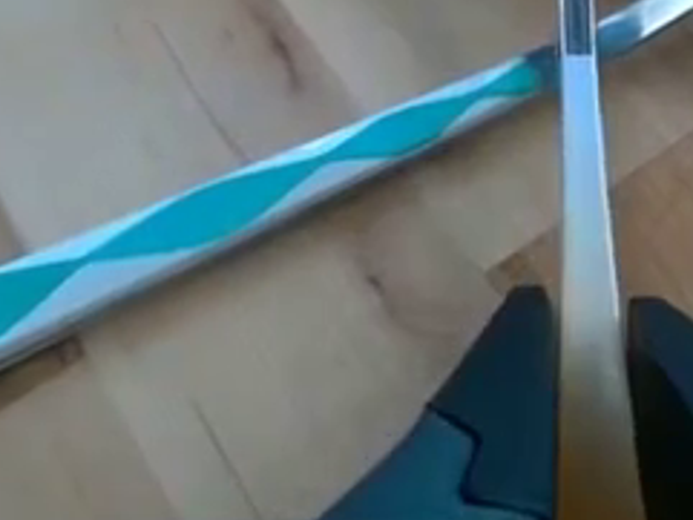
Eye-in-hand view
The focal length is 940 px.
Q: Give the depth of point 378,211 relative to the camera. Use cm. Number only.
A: 11.8
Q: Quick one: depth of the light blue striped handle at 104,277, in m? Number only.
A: 0.113
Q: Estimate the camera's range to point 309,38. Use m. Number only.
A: 0.126
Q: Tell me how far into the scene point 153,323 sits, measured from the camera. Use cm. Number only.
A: 11.7
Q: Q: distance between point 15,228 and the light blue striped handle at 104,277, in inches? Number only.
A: 0.7
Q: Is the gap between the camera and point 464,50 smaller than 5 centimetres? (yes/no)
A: no
